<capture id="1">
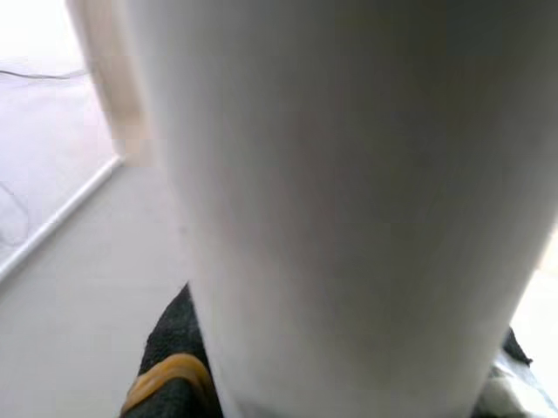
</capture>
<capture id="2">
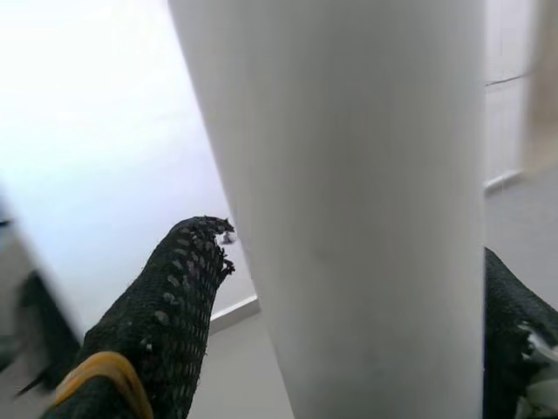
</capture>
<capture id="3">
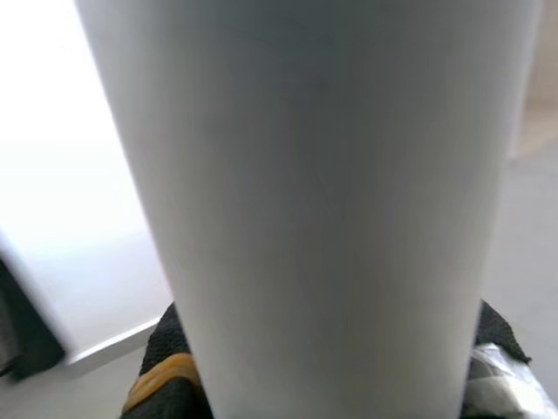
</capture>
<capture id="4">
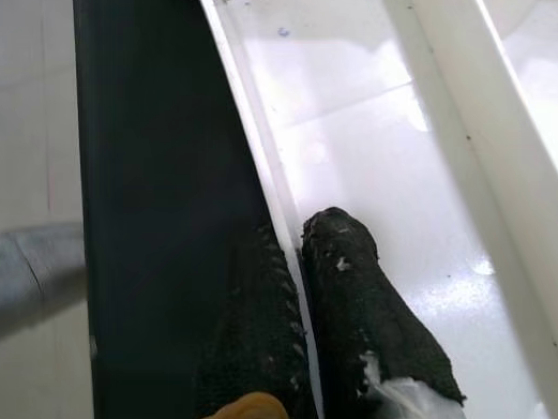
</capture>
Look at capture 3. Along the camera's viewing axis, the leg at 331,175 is 0.048 m out.
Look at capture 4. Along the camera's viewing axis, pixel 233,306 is 0.067 m out.
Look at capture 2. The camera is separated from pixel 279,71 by 0.102 m.
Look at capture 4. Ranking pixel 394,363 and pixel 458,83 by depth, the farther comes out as pixel 458,83.
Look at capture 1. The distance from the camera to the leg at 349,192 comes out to 0.049 m.
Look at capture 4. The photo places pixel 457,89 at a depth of 0.146 m.
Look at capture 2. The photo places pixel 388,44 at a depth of 0.097 m.
